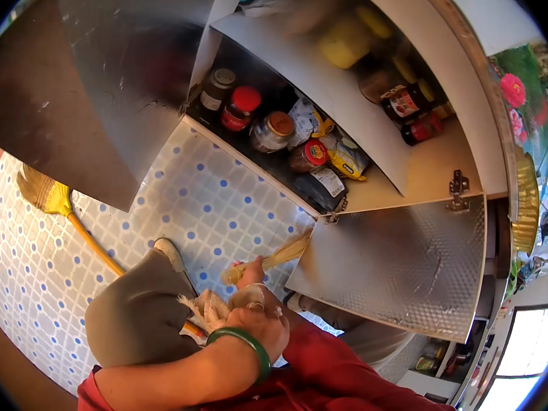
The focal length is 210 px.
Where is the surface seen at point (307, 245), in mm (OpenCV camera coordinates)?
(120, 141, 736)

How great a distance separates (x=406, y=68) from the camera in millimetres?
379

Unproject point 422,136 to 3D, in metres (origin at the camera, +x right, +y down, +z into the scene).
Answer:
(0.453, -0.207, 0.495)

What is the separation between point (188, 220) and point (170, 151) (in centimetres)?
23.6

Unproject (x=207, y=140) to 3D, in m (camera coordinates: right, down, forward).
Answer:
(-0.231, -0.229, 0.684)

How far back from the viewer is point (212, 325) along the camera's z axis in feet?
0.695

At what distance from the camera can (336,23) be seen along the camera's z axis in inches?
14.77

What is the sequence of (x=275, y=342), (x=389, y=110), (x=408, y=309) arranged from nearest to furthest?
(x=275, y=342) < (x=408, y=309) < (x=389, y=110)

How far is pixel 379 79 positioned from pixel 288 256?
607mm

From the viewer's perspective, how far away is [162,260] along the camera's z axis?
448 millimetres

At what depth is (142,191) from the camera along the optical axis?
22.13 inches

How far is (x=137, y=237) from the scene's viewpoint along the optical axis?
547 millimetres

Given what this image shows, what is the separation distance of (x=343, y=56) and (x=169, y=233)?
2.350ft

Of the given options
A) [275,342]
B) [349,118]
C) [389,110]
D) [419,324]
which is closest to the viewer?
[275,342]

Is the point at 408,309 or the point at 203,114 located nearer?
the point at 408,309

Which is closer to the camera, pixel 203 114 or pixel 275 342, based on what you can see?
pixel 275 342

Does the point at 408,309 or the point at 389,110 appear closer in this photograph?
the point at 408,309

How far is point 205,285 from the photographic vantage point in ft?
2.054

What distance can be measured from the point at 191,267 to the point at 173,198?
0.741 ft

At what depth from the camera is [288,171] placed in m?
0.724

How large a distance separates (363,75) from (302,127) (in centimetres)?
25.8

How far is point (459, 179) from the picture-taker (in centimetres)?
33.8

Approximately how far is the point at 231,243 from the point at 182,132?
408mm
